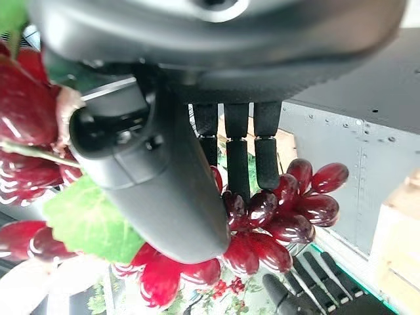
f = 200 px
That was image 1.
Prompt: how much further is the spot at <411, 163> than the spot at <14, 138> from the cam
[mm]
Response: 267 millimetres

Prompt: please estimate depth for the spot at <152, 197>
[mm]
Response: 67 millimetres

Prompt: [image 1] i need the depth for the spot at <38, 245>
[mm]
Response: 111 millimetres

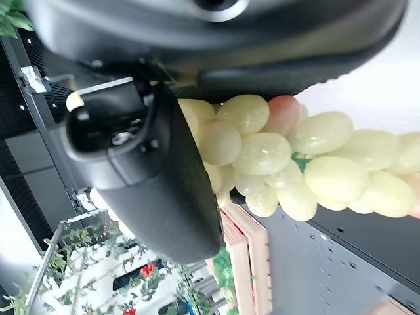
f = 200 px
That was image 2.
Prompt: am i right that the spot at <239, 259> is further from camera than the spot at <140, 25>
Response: Yes

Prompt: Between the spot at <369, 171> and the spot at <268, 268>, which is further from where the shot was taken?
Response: The spot at <268, 268>

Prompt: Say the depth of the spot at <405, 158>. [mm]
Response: 96 millimetres

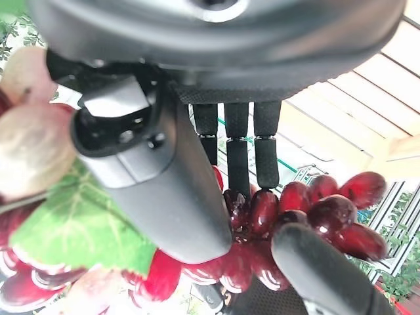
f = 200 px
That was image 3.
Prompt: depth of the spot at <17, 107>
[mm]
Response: 88 millimetres

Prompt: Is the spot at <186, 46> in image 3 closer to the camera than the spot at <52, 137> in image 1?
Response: Yes

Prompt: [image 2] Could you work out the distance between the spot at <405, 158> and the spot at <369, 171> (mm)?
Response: 18 millimetres

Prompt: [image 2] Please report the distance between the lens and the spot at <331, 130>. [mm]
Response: 96 millimetres

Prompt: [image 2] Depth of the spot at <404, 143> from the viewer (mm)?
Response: 97 millimetres

